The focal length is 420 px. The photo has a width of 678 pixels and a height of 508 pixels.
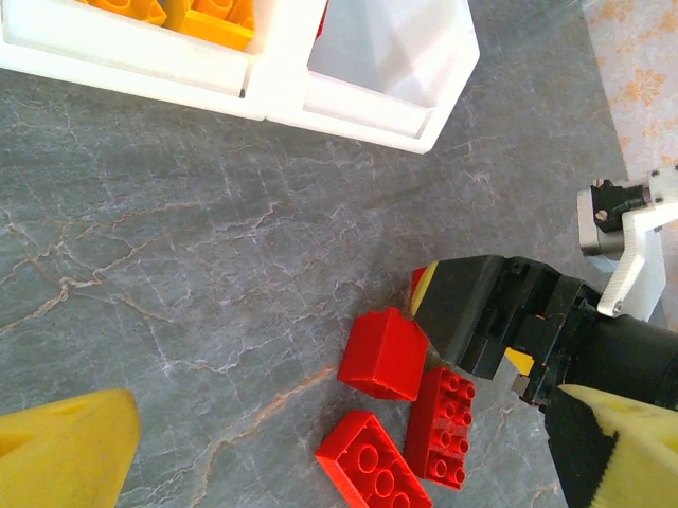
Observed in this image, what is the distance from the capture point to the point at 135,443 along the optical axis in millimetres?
95

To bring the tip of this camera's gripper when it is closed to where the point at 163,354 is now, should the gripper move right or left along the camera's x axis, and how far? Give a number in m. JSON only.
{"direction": "left", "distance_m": 0.076}

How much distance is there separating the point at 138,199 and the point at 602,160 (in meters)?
0.57

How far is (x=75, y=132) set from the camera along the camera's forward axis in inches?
7.21

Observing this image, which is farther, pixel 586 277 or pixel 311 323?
pixel 586 277

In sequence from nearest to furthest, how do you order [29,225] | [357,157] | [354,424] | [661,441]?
[661,441] < [29,225] < [354,424] < [357,157]

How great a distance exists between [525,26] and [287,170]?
1.387ft

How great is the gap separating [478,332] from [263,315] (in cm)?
10.8

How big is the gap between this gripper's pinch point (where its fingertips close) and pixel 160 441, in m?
0.12

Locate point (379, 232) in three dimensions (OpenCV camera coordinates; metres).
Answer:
(0.030, -0.015, 0.276)

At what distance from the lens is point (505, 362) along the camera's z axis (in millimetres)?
321

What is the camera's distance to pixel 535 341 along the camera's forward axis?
188 millimetres

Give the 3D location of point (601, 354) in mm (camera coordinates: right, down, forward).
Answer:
(123, 45, 189)

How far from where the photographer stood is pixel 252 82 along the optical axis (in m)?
0.19

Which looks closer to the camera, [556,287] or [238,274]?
[556,287]

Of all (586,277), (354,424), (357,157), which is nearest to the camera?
(354,424)

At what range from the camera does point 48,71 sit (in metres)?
0.16

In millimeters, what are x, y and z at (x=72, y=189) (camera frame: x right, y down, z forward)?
(-112, -28, 177)

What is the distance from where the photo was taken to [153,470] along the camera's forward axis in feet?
0.56

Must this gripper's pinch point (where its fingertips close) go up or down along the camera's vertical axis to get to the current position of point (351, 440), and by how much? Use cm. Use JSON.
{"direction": "down", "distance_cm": 5.6}

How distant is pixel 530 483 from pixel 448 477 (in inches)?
4.42

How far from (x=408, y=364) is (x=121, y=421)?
6.30 inches

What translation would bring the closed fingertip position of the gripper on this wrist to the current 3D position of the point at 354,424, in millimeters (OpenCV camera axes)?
(9, 52, 118)

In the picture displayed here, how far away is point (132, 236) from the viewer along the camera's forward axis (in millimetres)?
187

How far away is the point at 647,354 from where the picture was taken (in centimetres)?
17.9

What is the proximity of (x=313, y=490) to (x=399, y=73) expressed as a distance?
26.4 centimetres

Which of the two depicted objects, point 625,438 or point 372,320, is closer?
point 625,438
